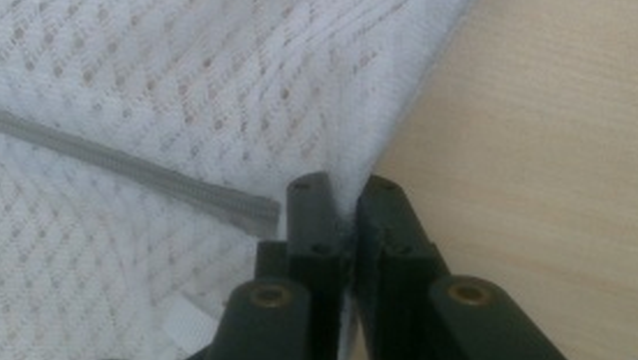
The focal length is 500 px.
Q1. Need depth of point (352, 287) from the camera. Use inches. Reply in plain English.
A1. From where the picture was taken, point (352, 287) is about 3.7 inches away.

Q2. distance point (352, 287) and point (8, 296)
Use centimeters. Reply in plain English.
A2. The direct distance between point (352, 287) and point (8, 296) works out to 12.3 centimeters.

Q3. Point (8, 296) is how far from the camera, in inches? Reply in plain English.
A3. Point (8, 296) lies at roughly 6.1 inches from the camera.

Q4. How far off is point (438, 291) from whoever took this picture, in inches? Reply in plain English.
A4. From the lens, point (438, 291) is about 2.8 inches away.

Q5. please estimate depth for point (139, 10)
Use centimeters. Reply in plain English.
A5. Point (139, 10) appears at a camera distance of 12.2 centimeters.

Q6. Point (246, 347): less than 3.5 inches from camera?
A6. Yes

